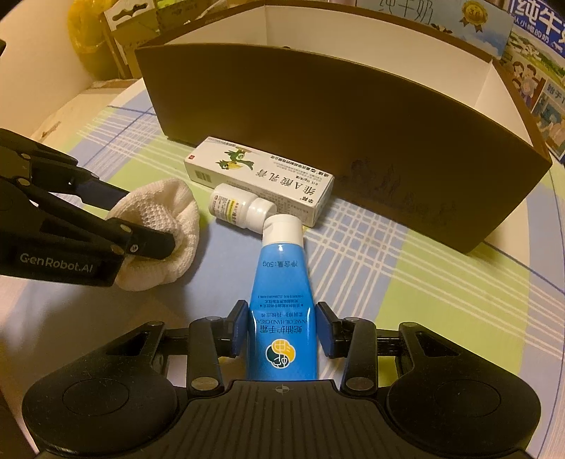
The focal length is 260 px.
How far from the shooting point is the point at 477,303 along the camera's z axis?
0.167 meters

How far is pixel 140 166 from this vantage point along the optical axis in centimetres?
25.1

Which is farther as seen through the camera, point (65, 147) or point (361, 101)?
point (65, 147)

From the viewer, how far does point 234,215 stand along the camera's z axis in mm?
188

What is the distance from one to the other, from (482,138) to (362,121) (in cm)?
7.6

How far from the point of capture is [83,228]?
0.088 m

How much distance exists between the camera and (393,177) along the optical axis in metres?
0.171

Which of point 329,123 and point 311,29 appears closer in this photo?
point 329,123

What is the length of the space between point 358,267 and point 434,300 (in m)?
0.066

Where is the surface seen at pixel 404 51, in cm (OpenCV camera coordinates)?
(16.4, -26.0, 25.8)

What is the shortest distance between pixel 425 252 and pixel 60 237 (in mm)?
230

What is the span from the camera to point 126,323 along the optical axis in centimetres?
16.7

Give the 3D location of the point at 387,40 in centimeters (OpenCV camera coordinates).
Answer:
(14.1, -27.5, 25.7)

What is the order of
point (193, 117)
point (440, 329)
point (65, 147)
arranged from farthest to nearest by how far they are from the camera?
point (65, 147)
point (193, 117)
point (440, 329)

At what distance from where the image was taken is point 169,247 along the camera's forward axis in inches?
6.13

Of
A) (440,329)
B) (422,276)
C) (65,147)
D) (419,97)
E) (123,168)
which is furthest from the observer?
(65,147)

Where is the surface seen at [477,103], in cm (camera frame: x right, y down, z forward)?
(26.9, -19.5, 25.1)

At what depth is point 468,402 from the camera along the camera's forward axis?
0.042m

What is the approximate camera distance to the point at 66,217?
0.081m

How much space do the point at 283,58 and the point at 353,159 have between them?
8.6 centimetres

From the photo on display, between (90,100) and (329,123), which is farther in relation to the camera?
(90,100)

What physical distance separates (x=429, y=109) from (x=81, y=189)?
0.233m

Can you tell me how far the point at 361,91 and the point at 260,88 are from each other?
0.235 ft
